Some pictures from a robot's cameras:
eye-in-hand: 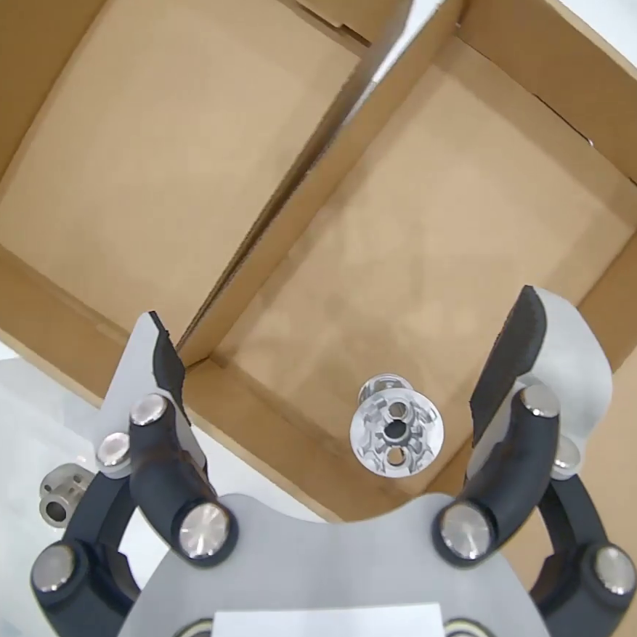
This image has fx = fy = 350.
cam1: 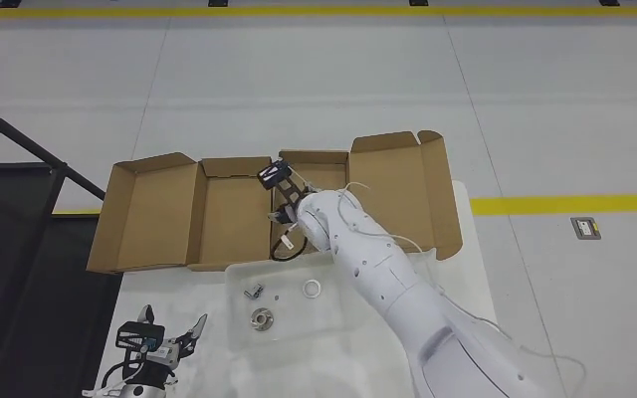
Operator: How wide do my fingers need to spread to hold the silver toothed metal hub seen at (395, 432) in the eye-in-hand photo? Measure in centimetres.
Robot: Roughly 5.7cm.
